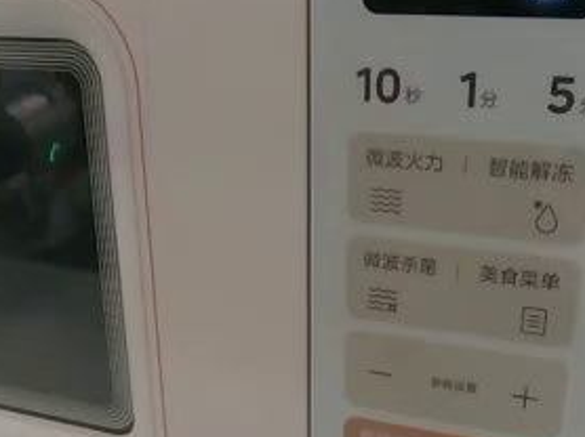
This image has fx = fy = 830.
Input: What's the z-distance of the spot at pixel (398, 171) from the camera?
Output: approx. 208 millimeters
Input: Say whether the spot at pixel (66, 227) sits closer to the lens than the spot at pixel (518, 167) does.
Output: no
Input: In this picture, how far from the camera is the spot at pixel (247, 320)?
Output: approx. 237 millimeters
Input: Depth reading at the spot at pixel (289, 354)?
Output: approx. 234 millimeters
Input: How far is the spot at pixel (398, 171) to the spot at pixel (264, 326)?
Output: approx. 61 millimeters
